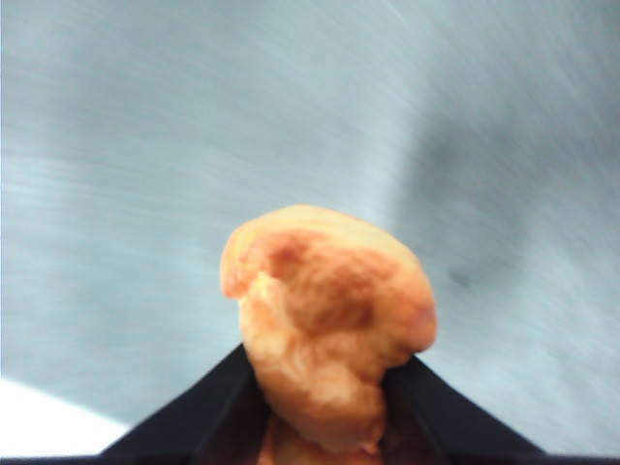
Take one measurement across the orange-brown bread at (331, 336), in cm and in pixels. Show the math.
Real size ≈ 3.9 cm
Opposite edges: (250, 362), (433, 304)
Size in the image = √((433 - 250)² + (362 - 304)²) = 192 px
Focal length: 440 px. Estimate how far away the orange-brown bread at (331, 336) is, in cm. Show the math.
Depth = focal length × real size / size in the image = 440 × 3.9 / 192 = 8.9 cm
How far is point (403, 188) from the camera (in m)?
0.197
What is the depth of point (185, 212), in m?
0.241
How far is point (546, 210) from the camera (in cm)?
17.7
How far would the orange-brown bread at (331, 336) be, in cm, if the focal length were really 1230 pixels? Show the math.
Depth = focal length × real size / size in the image = 1230 × 3.9 / 192 = 25.0 cm
